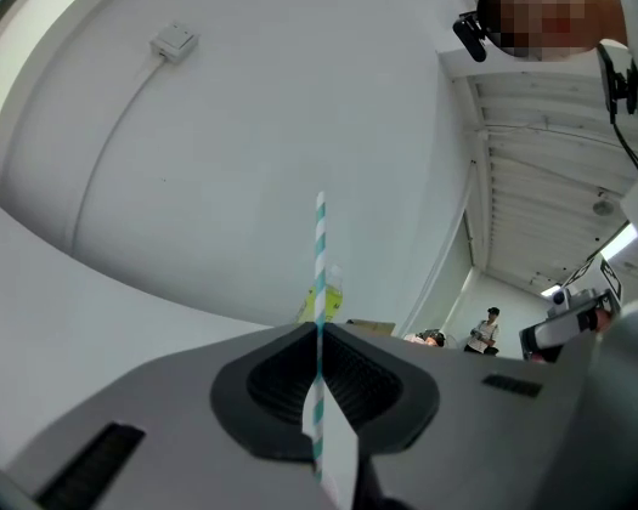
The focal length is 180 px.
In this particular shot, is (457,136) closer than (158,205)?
No

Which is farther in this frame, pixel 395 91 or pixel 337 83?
pixel 395 91

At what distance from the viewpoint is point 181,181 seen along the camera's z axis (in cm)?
32.6

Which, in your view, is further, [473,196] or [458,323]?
[458,323]

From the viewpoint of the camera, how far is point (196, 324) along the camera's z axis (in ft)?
0.964

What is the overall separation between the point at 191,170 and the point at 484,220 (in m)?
3.692

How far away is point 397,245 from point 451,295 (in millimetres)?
4160

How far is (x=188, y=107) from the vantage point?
0.269 meters

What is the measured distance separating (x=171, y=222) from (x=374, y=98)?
2.471 feet

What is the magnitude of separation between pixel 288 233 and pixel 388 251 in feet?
1.887

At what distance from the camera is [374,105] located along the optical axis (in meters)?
0.529

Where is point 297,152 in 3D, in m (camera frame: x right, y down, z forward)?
(-0.060, -0.278, 0.451)

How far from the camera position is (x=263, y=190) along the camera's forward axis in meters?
0.441

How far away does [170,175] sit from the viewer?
308mm

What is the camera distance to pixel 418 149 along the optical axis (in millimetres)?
776

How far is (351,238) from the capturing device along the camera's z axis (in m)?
0.699

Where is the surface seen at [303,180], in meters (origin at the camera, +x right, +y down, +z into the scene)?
(-0.045, -0.213, 0.494)
